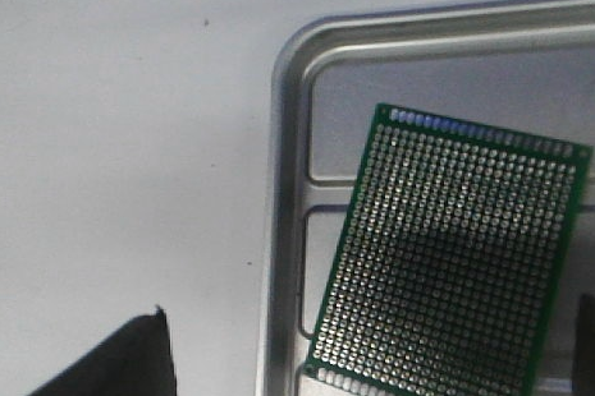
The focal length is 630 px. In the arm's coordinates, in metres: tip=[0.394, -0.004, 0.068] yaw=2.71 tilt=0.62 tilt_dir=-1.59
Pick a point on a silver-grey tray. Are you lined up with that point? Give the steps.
Silver-grey tray: at (280, 272)
Going straight down, the gripper lands at: (431, 341)
Offset right in the picture ≈ -0.044 m
Offset up in the picture ≈ 0.019 m
Picture right, in the arm's axes = (cos(yaw), sin(yaw)) = (cos(2.71), sin(2.71)) = (-0.908, 0.418)
Picture up, in the arm's axes = (-sin(yaw), cos(yaw)) = (-0.418, -0.908)
Move = offset right × picture right + offset up × picture up = -0.044 × (-0.908, 0.418) + 0.019 × (-0.418, -0.908) = (0.032, -0.036) m
Target = tip + move = (0.394, -0.004) + (0.032, -0.036) = (0.426, -0.040) m
Length of the move = √(0.032² + (-0.036)²) = 0.048 m
Lined up (within 0.02 m)? 0.048 ≥ 0.02, so no
